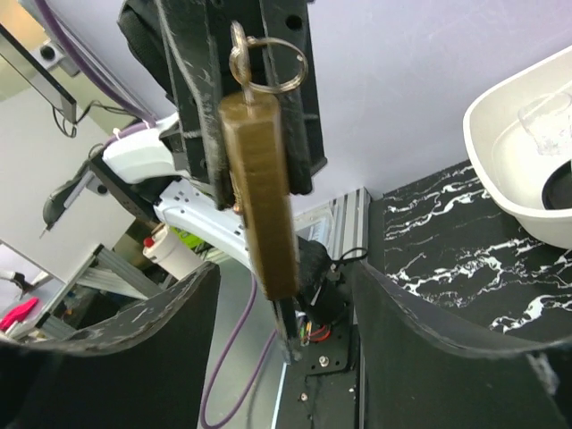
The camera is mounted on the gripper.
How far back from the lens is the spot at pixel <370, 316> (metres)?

0.110

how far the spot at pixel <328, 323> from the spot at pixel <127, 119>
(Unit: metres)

0.582

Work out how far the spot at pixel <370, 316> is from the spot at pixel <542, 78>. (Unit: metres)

0.606

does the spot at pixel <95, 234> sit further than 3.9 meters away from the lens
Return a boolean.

False

